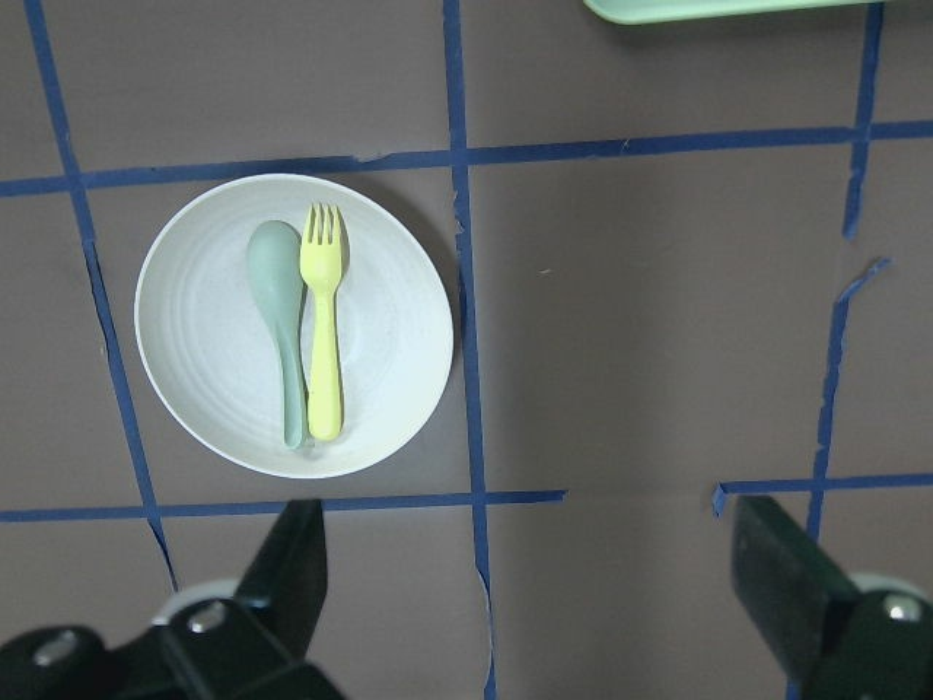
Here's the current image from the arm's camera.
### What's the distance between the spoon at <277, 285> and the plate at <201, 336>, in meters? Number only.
0.070

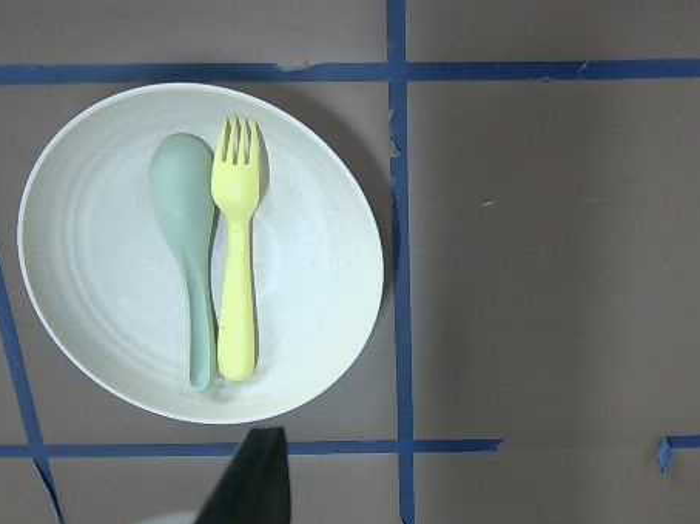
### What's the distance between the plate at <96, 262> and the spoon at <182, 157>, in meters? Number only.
0.087

